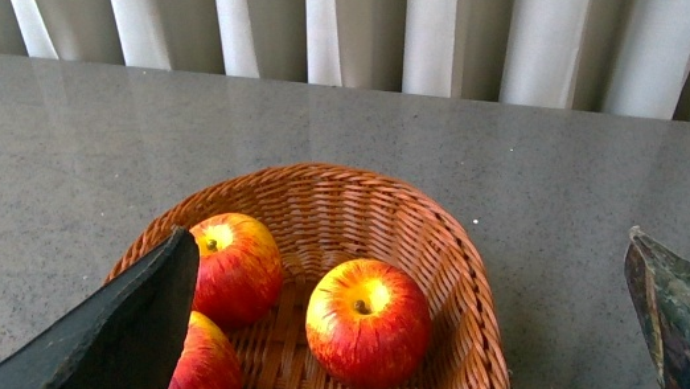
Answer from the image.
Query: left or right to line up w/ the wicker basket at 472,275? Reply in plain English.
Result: From the hand's current position, the wicker basket at 472,275 is to the right.
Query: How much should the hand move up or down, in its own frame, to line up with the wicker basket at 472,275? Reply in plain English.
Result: Relative to where the jaws point in the wrist view, the wicker basket at 472,275 is 16.6 cm down.
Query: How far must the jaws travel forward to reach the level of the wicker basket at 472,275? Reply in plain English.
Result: Along where the gripper points, the separation between its tips and the wicker basket at 472,275 is 16.0 cm.
